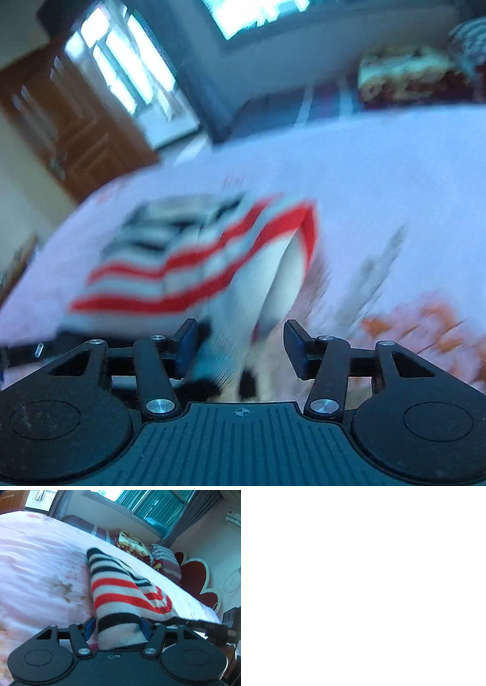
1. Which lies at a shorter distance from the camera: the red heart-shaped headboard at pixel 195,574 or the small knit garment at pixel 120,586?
The small knit garment.
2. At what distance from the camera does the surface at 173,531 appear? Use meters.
1.61 meters.
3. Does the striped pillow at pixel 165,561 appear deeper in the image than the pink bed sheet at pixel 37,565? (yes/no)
Yes.
